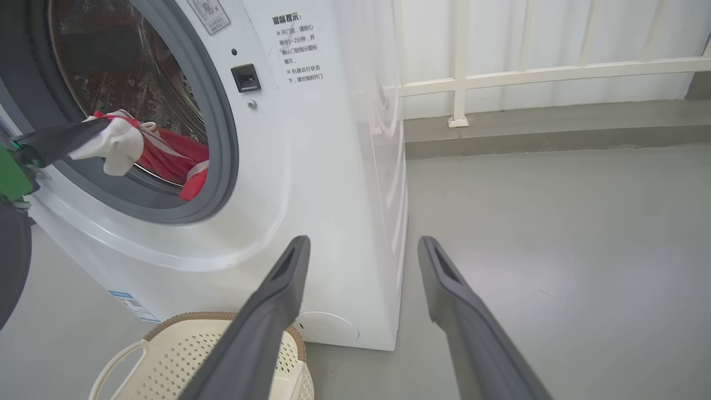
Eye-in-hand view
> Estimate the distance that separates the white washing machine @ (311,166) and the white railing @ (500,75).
roughly 836 millimeters
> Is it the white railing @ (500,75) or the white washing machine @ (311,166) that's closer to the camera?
the white washing machine
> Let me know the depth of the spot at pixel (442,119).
roughly 994 millimeters
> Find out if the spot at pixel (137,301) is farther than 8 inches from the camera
yes
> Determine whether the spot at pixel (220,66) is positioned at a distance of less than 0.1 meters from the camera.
no
